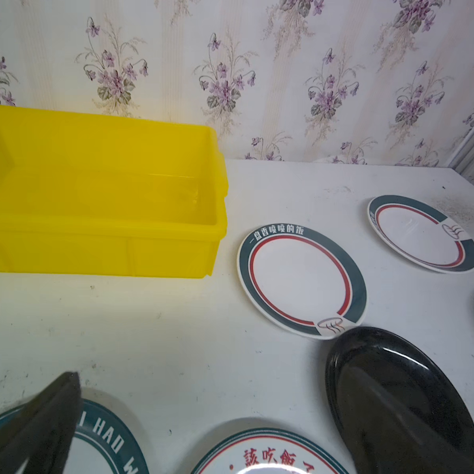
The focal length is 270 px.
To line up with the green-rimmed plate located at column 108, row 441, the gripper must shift left.
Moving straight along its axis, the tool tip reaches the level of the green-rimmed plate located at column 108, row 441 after 2.7 in.
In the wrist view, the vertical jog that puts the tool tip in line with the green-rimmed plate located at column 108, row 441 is 6.3 in down.
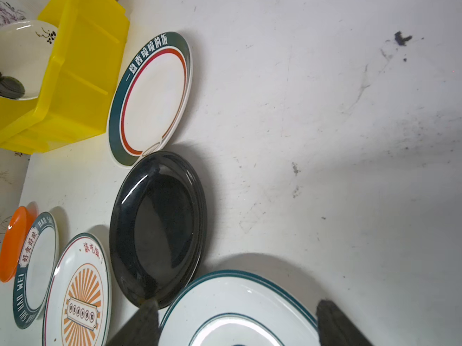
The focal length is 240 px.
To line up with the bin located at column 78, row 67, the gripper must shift left.
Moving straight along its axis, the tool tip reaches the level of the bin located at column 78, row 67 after 13.1 in.
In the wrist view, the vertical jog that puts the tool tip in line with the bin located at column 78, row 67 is 2.6 in up.
